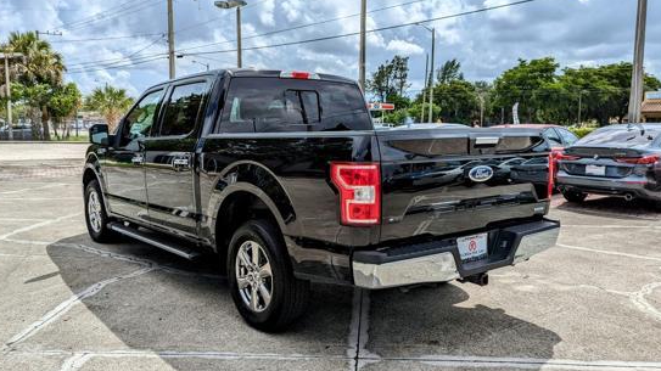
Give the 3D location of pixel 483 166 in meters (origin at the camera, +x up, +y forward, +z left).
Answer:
(0.12, 3.59, -0.98)

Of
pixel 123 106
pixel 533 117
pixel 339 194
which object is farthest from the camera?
pixel 533 117

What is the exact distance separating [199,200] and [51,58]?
52.4m

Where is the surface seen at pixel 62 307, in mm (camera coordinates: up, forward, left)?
(-981, 4527, 2158)

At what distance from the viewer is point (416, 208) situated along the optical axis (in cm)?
326

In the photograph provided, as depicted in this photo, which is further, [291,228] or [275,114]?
[275,114]

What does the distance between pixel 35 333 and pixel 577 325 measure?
12.8 feet

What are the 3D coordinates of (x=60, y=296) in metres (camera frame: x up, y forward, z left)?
(-0.95, 4.81, 2.31)

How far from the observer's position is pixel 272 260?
143 inches

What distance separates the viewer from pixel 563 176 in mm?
9495

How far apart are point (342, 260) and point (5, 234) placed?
615cm

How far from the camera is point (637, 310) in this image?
14.4 ft

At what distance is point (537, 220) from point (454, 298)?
1014mm

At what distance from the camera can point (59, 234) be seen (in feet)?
24.7

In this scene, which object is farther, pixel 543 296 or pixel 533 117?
pixel 533 117

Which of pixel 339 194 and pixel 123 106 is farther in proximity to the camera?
pixel 123 106

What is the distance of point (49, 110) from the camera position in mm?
48723

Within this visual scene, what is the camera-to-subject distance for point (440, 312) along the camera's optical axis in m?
4.36

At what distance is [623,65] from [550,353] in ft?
277

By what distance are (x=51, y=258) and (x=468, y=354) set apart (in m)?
4.72

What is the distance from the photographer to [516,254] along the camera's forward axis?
373 centimetres

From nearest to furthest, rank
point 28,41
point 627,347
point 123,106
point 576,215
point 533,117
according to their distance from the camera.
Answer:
1. point 627,347
2. point 576,215
3. point 28,41
4. point 123,106
5. point 533,117

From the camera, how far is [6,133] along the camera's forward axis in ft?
184
